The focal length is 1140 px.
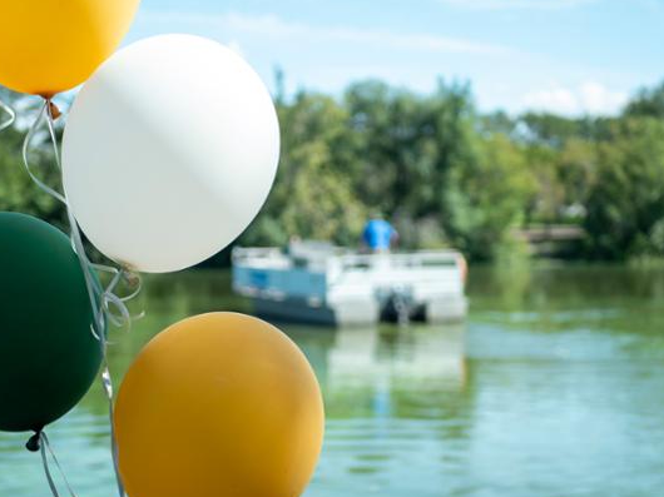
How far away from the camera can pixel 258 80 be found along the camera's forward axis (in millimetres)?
3188

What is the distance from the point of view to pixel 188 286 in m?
28.6

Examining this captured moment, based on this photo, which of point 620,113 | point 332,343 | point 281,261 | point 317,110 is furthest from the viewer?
point 620,113

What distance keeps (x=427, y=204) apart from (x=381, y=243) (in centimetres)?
2488

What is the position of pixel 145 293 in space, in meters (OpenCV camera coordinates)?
(-4.20, 1.02, 25.70)

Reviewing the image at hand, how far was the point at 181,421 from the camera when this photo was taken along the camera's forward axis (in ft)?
10.1

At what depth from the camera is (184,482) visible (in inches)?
121

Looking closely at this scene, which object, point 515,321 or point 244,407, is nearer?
point 244,407

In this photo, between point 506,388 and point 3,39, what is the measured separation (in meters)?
8.88

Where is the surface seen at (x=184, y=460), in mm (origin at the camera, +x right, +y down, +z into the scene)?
(-397, 571, 3062)

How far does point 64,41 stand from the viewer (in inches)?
123

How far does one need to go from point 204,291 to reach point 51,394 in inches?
929

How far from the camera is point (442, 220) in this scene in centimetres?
4430

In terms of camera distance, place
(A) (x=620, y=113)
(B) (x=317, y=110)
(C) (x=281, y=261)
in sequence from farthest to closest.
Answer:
(A) (x=620, y=113) > (B) (x=317, y=110) > (C) (x=281, y=261)

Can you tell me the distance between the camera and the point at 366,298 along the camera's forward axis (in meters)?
18.2

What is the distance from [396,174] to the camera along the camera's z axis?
1786 inches

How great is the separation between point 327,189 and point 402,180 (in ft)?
15.8

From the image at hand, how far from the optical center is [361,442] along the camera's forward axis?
8.56 meters

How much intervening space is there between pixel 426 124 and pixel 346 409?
35520 mm

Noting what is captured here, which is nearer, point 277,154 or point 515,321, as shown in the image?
point 277,154

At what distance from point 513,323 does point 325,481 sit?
38.1 ft

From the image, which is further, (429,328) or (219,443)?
(429,328)

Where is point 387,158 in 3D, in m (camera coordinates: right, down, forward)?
(2.22, -3.60, 45.48)
